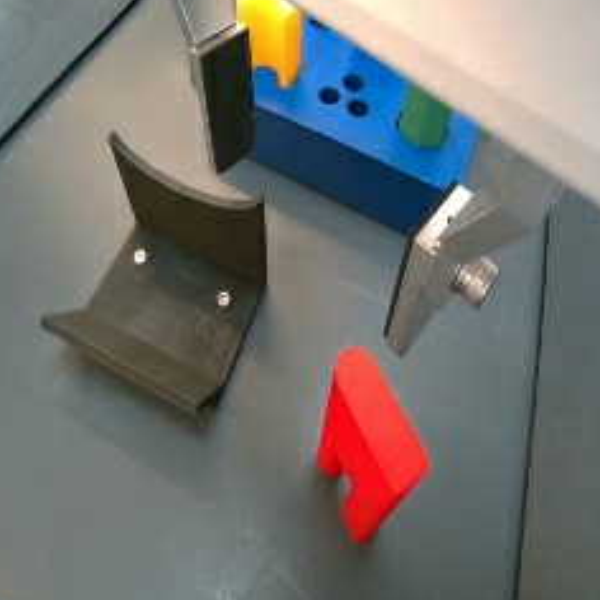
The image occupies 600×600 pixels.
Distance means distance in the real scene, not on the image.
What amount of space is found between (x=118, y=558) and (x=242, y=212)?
0.180 m

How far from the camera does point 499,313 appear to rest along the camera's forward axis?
319 mm

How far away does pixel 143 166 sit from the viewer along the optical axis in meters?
0.285

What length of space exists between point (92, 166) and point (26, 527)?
0.784 ft

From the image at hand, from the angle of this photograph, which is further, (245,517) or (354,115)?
(354,115)

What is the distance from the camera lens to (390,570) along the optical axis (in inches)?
9.42

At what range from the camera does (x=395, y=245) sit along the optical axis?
1.124 ft

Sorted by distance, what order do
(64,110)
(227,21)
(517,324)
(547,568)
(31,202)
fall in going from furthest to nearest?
(64,110) > (31,202) > (517,324) > (547,568) > (227,21)

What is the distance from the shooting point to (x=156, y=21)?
18.39 inches

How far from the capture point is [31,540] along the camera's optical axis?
23.6 centimetres

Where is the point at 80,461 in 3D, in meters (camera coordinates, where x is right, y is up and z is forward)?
(-0.146, -0.080, 0.256)

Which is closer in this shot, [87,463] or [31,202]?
[87,463]

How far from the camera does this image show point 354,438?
18.0 cm

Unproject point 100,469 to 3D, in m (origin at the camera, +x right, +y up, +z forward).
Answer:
(-0.131, -0.084, 0.256)

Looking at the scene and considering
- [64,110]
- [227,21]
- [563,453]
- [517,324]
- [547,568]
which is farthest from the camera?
[64,110]

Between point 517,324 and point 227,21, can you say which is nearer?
point 227,21

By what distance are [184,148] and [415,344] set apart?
0.253 meters

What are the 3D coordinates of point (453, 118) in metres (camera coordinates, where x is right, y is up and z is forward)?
(0.131, 0.116, 0.340)

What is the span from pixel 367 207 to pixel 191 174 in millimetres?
163

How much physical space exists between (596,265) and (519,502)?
0.481ft

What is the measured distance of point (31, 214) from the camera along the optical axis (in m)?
0.340

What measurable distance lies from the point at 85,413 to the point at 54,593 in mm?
83

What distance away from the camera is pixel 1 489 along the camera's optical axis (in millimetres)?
247
